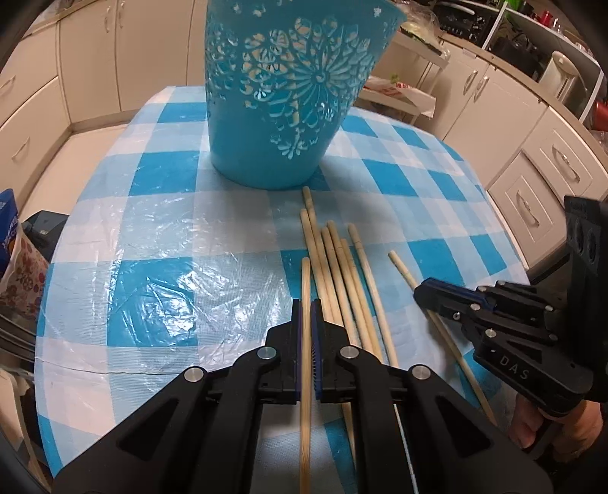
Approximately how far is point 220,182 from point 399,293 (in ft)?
0.549

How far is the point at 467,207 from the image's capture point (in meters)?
0.273

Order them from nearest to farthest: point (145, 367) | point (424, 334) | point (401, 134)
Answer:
point (145, 367), point (424, 334), point (401, 134)

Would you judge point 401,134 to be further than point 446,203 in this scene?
Yes

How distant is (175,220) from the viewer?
5.86 inches

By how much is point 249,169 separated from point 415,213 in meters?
0.172

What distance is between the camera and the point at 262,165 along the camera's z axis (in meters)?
0.165

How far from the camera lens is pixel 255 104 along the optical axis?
12.0 cm

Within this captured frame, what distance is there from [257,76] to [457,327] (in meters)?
0.233

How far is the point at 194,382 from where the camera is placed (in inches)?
2.40

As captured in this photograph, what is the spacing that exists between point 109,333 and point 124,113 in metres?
1.289

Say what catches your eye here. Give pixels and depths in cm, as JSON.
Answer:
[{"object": "checked table", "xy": [152, 212], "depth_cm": 14.6}, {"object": "tall blue cut-out basket", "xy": [281, 99], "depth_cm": 11.7}]

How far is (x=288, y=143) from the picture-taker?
0.492 ft

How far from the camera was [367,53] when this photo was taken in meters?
0.098

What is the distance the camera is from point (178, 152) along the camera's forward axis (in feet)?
0.606

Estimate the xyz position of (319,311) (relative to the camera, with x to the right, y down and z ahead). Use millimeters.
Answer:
(9, 33, 114)

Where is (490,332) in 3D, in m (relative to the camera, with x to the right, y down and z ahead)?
(0.103, 0.047, 0.090)

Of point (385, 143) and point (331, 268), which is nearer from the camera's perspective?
point (331, 268)
